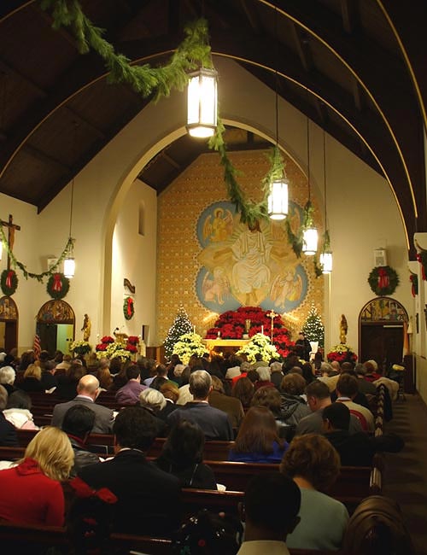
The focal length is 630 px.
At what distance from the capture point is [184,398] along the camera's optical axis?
6.93 meters

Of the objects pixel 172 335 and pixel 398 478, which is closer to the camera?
pixel 398 478

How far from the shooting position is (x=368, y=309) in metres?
17.5

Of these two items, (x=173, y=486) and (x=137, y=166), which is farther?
(x=137, y=166)

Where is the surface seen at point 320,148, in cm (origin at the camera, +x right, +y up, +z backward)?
(299, 359, -1773)

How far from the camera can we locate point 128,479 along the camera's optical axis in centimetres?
291

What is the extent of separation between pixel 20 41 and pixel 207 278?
1037 cm

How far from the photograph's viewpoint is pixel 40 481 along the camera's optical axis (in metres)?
2.80

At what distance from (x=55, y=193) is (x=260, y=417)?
16.5 m

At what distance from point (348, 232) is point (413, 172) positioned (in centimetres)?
900

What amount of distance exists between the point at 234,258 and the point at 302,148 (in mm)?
5325

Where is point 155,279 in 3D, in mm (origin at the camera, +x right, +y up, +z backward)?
(-2097, -77, -22750)

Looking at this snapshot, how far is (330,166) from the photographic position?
1784cm

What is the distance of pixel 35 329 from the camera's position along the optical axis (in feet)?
62.8

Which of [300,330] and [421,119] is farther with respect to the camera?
[300,330]

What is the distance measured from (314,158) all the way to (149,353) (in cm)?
850

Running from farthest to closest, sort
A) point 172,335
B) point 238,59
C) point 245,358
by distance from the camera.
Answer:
1. point 172,335
2. point 238,59
3. point 245,358

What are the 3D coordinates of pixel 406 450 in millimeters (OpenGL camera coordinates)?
(2405, -2150, -7891)

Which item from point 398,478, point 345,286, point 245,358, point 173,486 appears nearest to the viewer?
point 173,486

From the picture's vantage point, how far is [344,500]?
10.5ft

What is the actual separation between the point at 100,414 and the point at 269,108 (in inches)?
544

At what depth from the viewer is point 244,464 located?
4.04 meters

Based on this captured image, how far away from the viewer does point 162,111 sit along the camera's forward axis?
61.0ft
